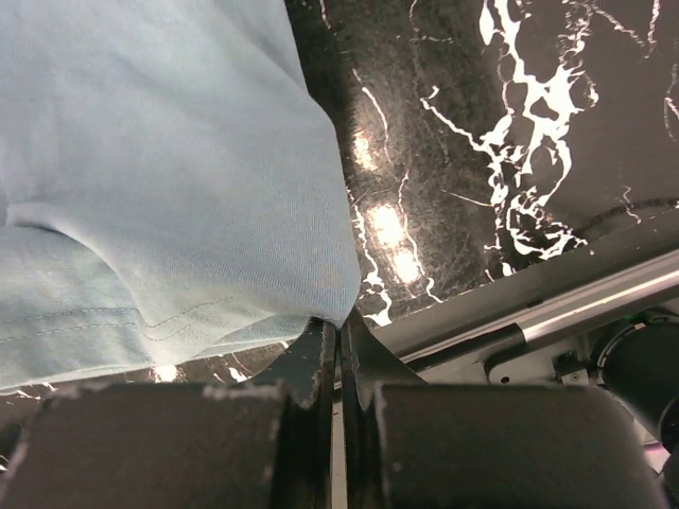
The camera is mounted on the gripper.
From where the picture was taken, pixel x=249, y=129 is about 7 in away.
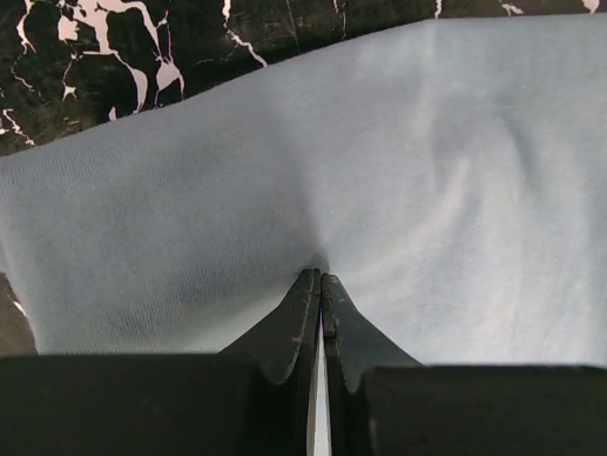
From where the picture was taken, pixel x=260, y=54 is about 7 in away.
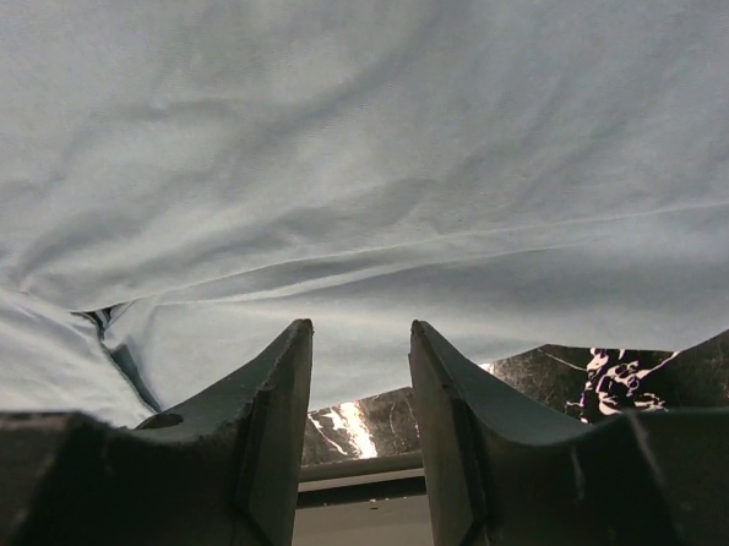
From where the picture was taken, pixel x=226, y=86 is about 7 in away.
